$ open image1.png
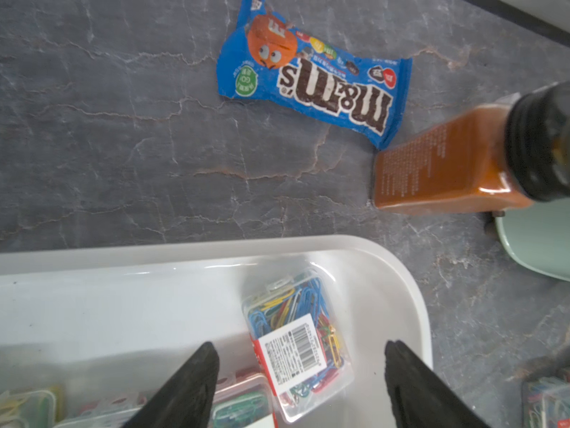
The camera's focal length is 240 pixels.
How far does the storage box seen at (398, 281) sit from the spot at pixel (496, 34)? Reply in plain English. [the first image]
I get 26.7 centimeters.

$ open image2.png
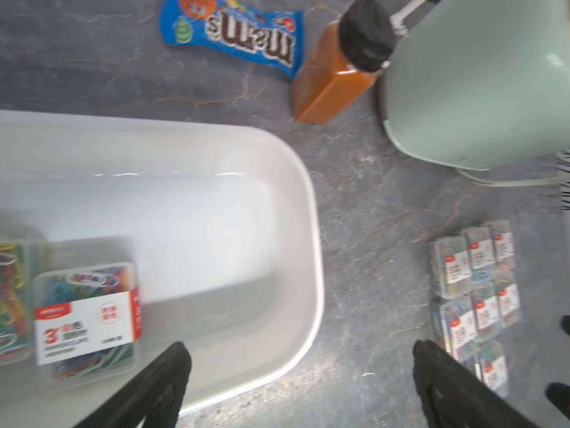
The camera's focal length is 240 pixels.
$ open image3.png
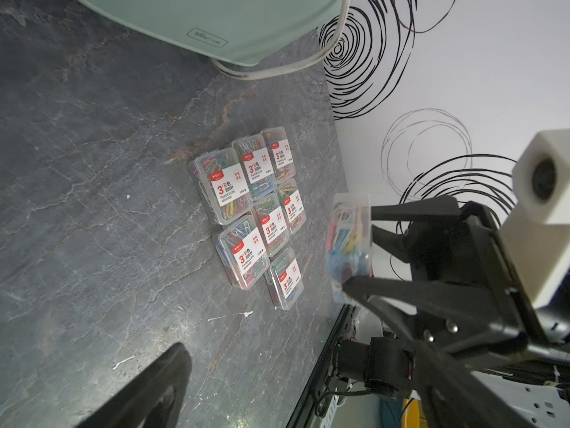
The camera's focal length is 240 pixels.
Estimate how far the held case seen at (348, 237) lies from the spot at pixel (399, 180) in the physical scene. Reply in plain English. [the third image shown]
roughly 51.8 centimeters

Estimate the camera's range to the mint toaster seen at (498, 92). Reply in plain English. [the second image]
18.4 centimeters, roughly.

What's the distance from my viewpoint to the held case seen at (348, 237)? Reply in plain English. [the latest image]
I'd say 14.5 centimeters.

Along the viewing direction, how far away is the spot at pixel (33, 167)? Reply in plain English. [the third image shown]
Its depth is about 16.6 centimeters.

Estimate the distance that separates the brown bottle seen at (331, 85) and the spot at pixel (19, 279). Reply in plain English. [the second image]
About 24.4 centimeters apart.

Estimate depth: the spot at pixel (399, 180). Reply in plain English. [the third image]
The camera is 58.8 centimeters from the spot at pixel (399, 180).

